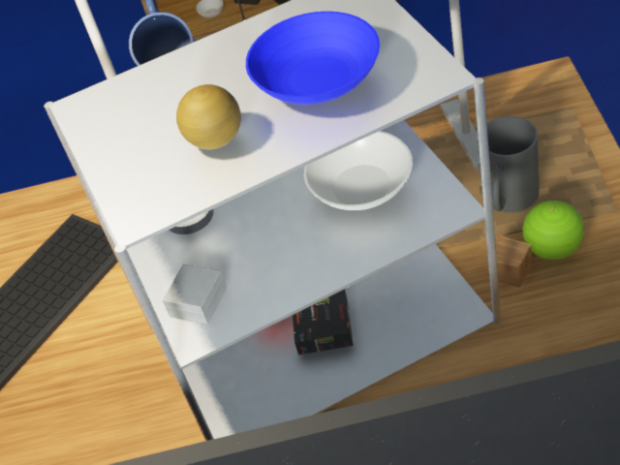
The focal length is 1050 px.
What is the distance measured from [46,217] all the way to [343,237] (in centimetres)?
63.7

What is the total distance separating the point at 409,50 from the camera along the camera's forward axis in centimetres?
115.4

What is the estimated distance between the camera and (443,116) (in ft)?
5.56

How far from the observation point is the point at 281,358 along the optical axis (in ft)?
4.64

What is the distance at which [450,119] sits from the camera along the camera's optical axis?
5.463 feet

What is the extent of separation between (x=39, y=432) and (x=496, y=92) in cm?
88.2

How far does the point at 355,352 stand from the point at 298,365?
77 millimetres

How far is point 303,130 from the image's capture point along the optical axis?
1096 mm

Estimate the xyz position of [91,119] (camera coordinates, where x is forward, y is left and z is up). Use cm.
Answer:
(117.1, 24.2, 12.5)

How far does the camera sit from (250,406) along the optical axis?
137.3 cm

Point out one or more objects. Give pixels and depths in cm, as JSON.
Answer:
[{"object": "ball", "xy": [208, 116], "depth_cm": 105.3}, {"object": "block", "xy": [195, 294], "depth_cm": 120.2}, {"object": "bowl", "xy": [313, 57], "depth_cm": 117.0}]

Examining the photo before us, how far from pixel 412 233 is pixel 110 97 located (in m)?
0.38

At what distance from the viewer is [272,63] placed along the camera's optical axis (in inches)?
45.65

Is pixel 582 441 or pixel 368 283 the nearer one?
pixel 582 441

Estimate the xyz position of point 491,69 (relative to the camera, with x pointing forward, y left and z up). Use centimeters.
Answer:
(291.4, -50.5, 45.4)

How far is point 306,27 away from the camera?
1.17 meters

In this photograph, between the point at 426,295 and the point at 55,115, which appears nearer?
the point at 55,115
